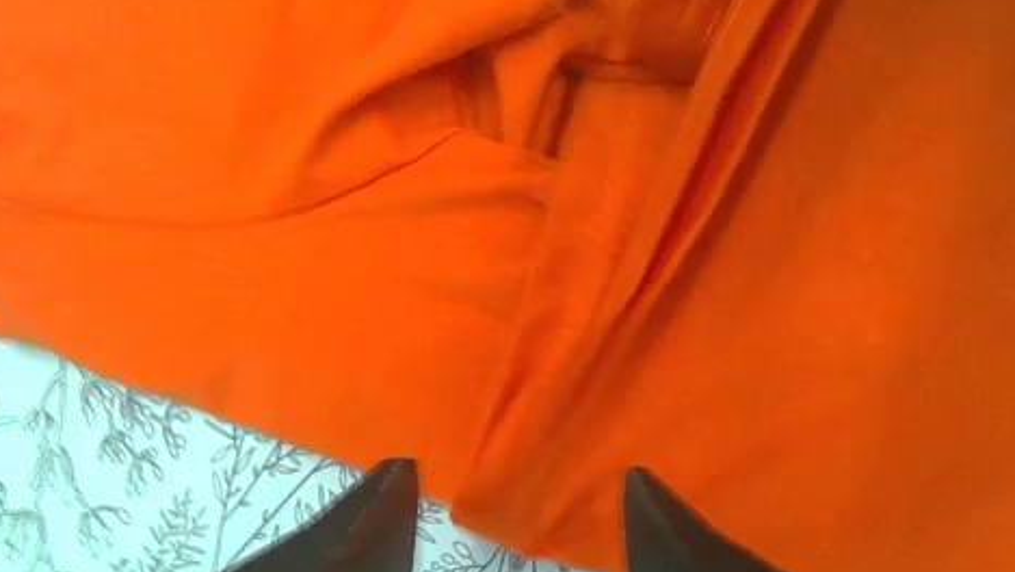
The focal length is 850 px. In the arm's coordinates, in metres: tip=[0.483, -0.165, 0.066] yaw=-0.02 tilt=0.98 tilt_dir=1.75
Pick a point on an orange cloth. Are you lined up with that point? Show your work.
Orange cloth: pixel (791, 180)
Spot straight below the gripper: (557, 474)
Gap right in the image ~ 0.049 m
Gap up in the image ~ 0.060 m
Image right, in the arm's axes = (cos(yaw), sin(yaw)) = (cos(-0.02), sin(-0.02)) = (1.000, -0.020)
Image up, in the arm's axes = (-sin(yaw), cos(yaw)) = (0.020, 1.000)
Move = gap right * image right + gap up * image up = 0.049 * (1.000, -0.020) + 0.060 * (0.020, 1.000) = (0.050, 0.059) m
New position = tip + move = (0.483, -0.165) + (0.050, 0.059) = (0.533, -0.106) m
Distance to move = sqrt(0.050**2 + 0.059**2) = 0.077 m
Lined up (within 0.02 m)? 0.077 >= 0.02, so no
